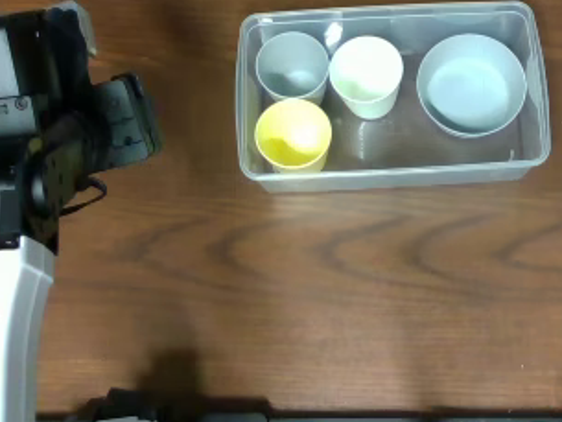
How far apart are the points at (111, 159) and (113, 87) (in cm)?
5.6
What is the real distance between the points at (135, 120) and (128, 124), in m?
0.006
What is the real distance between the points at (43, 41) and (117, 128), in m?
0.12
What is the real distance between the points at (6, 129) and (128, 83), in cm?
13.0
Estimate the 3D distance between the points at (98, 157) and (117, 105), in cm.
4.2
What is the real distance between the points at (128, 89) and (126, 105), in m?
0.01
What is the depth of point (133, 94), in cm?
63.5
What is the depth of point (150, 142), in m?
0.65
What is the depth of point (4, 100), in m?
0.51
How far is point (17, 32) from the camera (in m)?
0.52
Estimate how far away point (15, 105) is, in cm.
50.8
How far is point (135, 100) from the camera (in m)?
0.64
